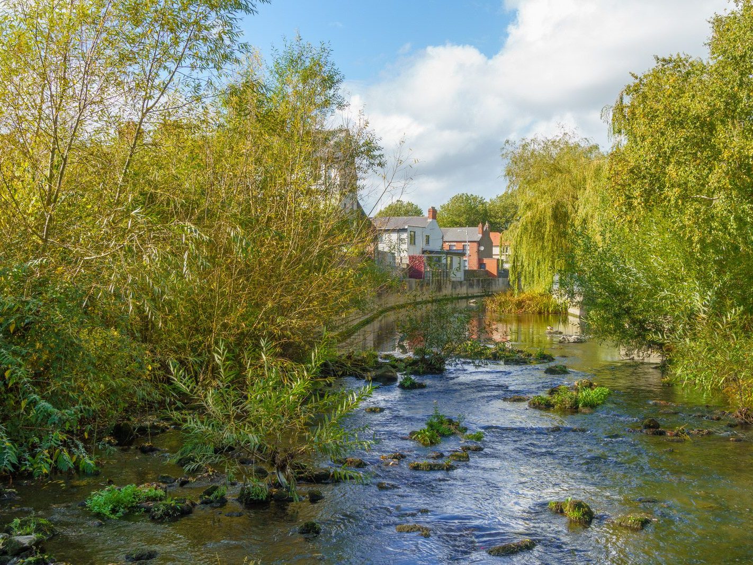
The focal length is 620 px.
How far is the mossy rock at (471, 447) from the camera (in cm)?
1060.2
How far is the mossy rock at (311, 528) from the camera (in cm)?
709.4
